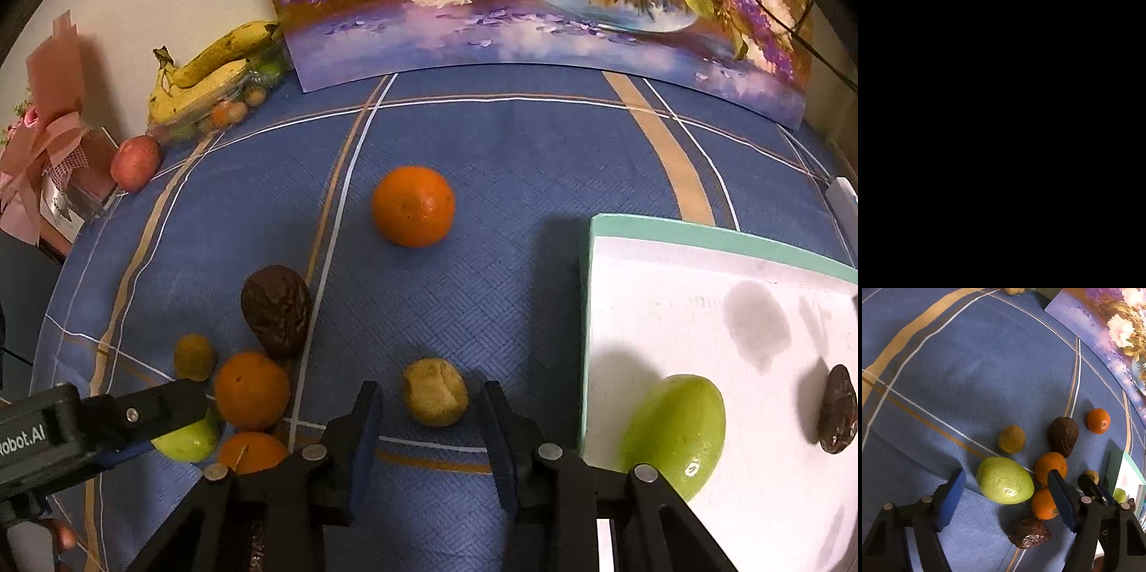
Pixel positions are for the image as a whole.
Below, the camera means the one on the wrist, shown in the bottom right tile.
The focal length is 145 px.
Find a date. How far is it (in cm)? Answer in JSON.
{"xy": [1030, 536], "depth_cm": 10.3}
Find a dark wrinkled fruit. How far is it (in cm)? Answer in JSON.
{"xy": [1063, 436], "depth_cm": 14.1}
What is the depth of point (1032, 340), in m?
0.17
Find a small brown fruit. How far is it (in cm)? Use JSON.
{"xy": [1011, 439], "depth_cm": 12.1}
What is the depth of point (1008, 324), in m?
0.16
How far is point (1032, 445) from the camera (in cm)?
14.9
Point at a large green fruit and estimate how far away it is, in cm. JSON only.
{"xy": [1004, 480], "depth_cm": 10.0}
